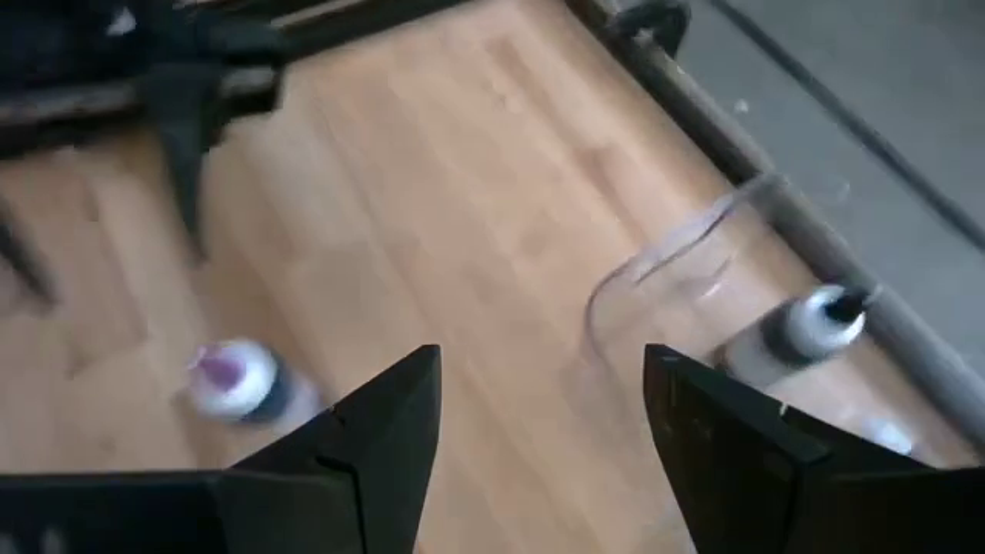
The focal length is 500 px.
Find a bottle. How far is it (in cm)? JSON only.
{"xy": [811, 325], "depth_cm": 24.0}
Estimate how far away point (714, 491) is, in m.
0.08
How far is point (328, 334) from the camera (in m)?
0.31
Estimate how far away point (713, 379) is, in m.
0.09
